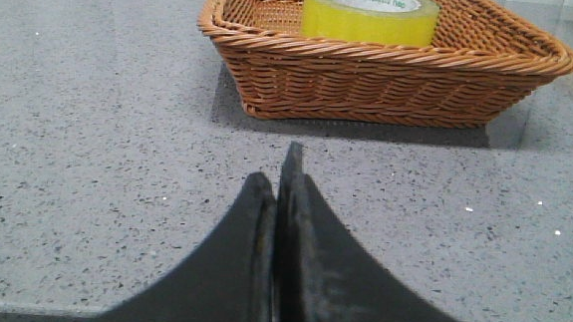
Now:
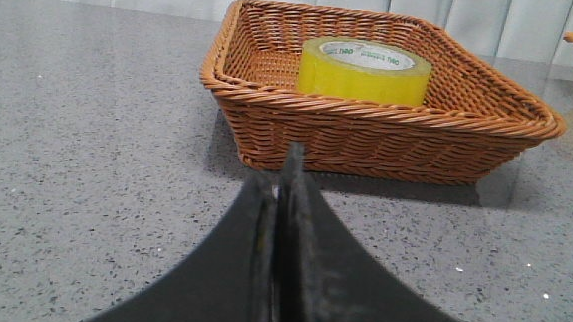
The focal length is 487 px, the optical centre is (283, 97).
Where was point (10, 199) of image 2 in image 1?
[11, 154]
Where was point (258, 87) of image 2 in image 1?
[258, 32]
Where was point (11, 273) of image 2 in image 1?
[15, 225]
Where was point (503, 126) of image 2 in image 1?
[514, 63]
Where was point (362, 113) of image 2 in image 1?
[367, 55]
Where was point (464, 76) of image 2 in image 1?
[474, 17]
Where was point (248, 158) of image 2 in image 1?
[252, 107]
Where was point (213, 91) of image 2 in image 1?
[212, 38]
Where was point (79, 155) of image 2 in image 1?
[79, 109]
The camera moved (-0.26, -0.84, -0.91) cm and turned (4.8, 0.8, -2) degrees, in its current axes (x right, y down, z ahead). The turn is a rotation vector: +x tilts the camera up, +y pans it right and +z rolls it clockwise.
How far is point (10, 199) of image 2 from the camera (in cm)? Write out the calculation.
Match in image 1: (11, 154)
Lens distortion: small
Corrected for the turn = (11, 154) rotated by (-4.8, -0.8, 2) degrees = (-4, 187)
Disparity in x = -4 - 10 = -14 px
Pixels from centre = -4 - 283 = -287 px
Depth = (focal length * move right - pixels from centre * move ahead) / disparity = (487 * (-0.26) - (-287) * (-0.91)) / (-14) = (-126.62 - 261.17) / (-14) = -387.79 / (-14) = 27.7 cm
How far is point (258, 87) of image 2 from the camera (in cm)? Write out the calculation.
Match in image 1: (258, 32)
Lens distortion: small
Corrected for the turn = (258, 32) rotated by (-4.8, -0.8, 2) degrees = (253, 72)
Disparity in y = 72 - 87 = -15 px
Pixels from centre = 72 - 97 = -25 px
Depth = (focal length * move down - pixels from centre * move ahead) / disparity = (487 * (-0.84) - (-25) * (-0.91)) / (-15) = (-409.08 - 22.75) / (-15) = -431.83 / (-15) = 28.8 cm
